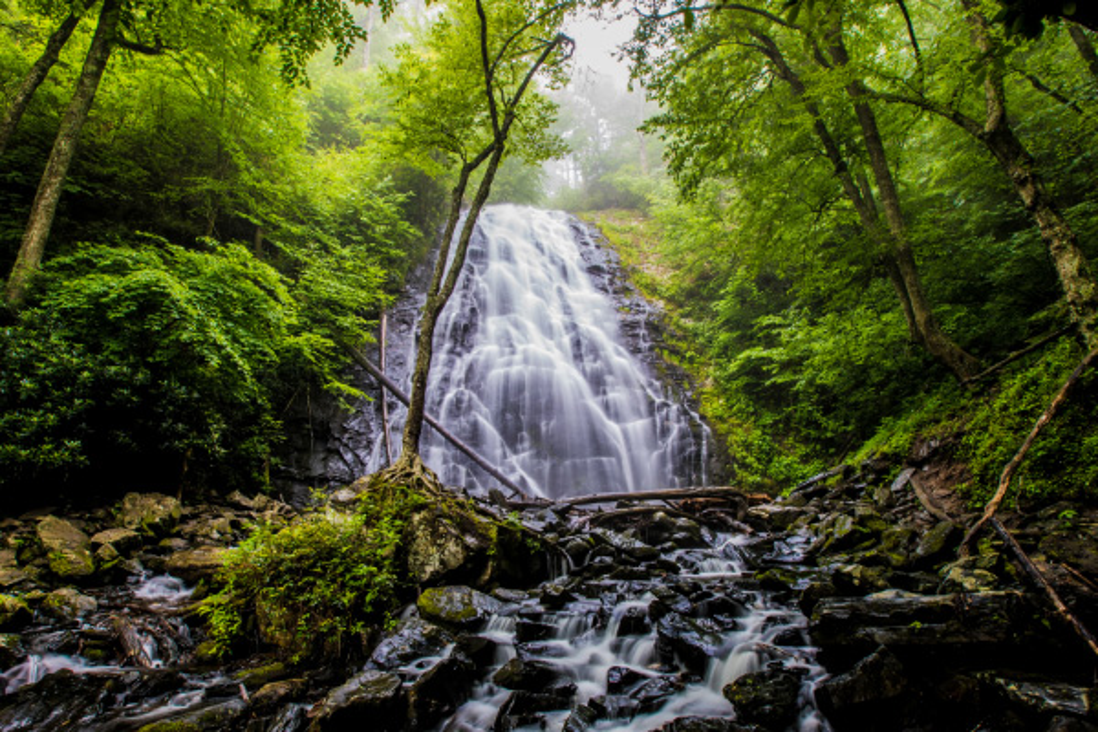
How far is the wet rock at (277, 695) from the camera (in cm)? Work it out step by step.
Endpoints: (248, 707), (304, 679)
True span ≈ 45.0 cm
Apparent span = √((304 − 248)² + (707 − 679)²) = 63 px
Focal length ≈ 430 px
Distance = focal length × true span ÷ apparent span = 430 × 45.0 ÷ 63 = 307.1 cm
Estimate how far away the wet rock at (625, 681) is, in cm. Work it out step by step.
Endpoints: (606, 676), (649, 676)
True span ≈ 35.8 cm
Apparent span = 649 − 606 = 43 px
Distance = focal length × true span ÷ apparent span = 430 × 35.8 ÷ 43 = 358.0 cm
